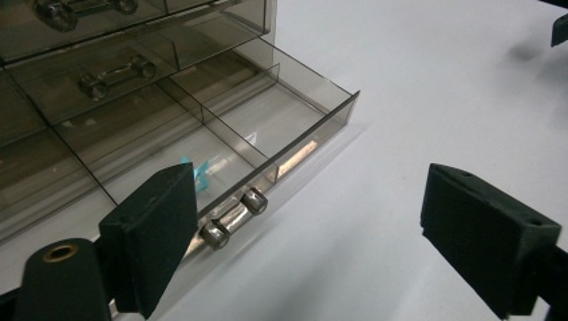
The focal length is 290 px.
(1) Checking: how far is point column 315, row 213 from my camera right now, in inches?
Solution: 6.5
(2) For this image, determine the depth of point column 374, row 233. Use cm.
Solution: 16.0
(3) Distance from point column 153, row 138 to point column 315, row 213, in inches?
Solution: 4.4
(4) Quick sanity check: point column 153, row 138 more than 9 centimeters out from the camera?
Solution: Yep.
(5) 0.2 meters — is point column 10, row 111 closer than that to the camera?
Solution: Yep.
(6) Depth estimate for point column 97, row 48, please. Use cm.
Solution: 13.1
